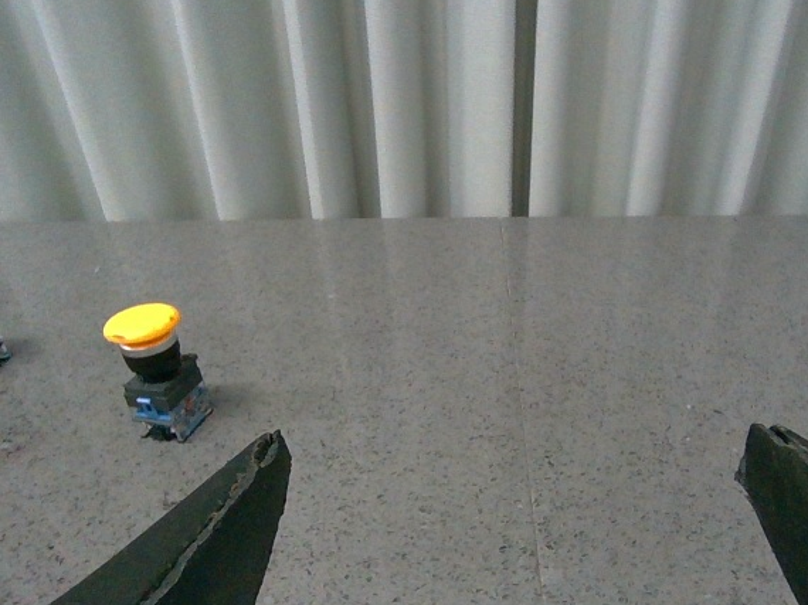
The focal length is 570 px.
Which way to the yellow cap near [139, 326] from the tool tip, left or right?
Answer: Left.
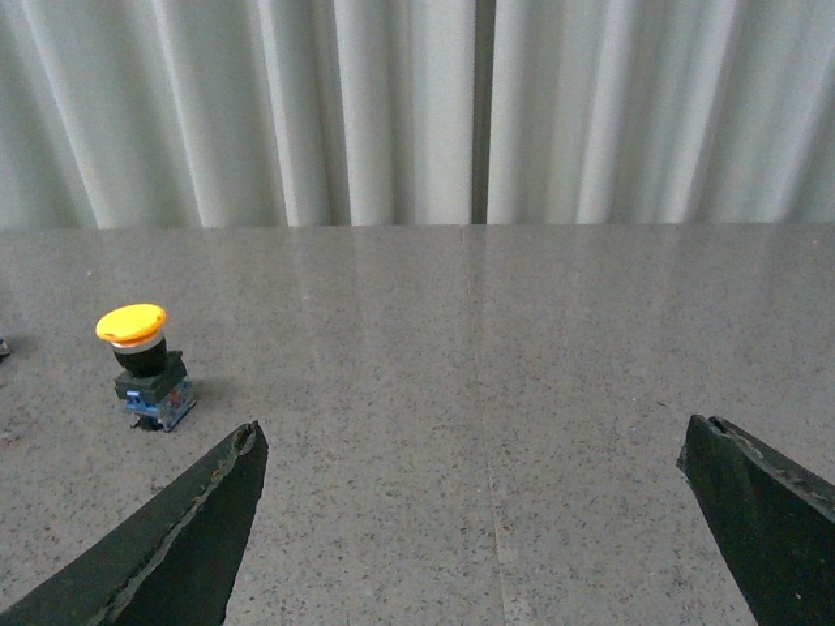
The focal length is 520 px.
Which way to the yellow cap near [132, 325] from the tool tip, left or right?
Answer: Left.
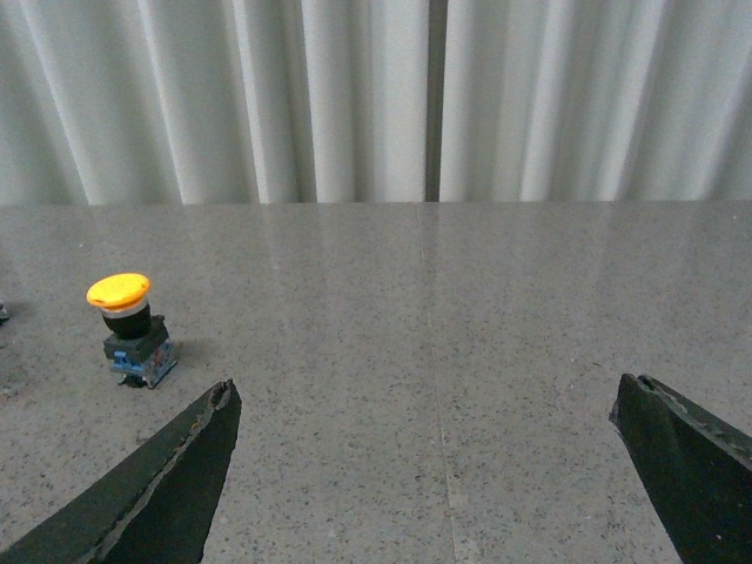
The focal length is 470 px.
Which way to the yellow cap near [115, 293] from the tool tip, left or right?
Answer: Left.
